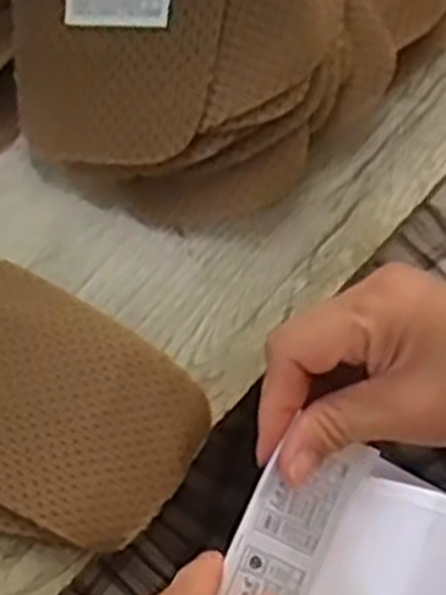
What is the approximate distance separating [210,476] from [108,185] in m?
0.16

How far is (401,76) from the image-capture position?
0.47 m

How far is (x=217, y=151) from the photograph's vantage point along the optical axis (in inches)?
16.48

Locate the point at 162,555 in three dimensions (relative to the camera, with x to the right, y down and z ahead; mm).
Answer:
(-28, 118, 431)

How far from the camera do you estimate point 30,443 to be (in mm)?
379

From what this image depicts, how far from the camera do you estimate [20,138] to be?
44.4 cm

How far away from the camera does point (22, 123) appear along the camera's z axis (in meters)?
0.44

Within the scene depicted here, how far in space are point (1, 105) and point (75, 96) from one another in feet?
0.12

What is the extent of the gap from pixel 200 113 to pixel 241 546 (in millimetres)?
179

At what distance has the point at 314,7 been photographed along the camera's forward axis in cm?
41.1

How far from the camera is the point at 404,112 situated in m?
0.47

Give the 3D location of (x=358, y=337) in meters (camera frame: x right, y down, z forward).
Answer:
(0.048, 0.015, 0.351)

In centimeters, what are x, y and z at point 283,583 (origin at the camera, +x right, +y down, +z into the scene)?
(2.4, 11.0, 36.5)

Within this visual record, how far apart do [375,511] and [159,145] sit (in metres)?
0.18

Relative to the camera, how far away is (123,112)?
0.42m

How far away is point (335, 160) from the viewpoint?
0.46 m
